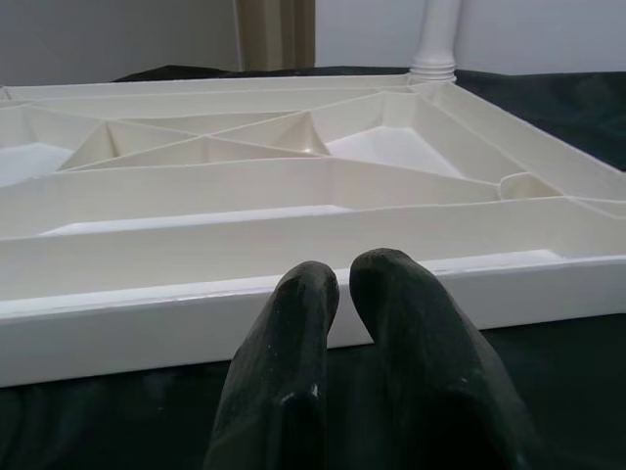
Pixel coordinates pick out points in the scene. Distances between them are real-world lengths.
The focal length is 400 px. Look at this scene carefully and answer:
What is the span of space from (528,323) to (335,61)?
0.498 meters

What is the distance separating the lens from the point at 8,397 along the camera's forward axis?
131 mm

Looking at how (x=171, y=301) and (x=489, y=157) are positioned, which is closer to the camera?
(x=171, y=301)

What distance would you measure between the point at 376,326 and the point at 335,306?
10 millimetres

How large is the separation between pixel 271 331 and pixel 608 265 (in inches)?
5.30

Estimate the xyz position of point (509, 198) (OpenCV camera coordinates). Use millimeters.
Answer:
(97, -15, 195)

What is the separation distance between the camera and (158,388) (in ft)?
0.439

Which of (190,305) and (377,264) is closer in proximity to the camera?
(377,264)

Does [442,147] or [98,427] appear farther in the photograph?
[442,147]

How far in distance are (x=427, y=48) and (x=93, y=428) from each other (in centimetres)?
52.1

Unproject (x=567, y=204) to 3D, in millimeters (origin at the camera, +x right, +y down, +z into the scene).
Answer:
(107, -11, 164)

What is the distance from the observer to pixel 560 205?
16.4 cm

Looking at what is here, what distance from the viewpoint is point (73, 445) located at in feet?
0.388

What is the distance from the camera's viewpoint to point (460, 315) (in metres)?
0.069

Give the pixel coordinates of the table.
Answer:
(197, 313)

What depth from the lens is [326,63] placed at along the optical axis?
1.864 feet

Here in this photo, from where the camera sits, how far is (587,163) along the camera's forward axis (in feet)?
0.619

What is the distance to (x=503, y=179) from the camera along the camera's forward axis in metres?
0.198
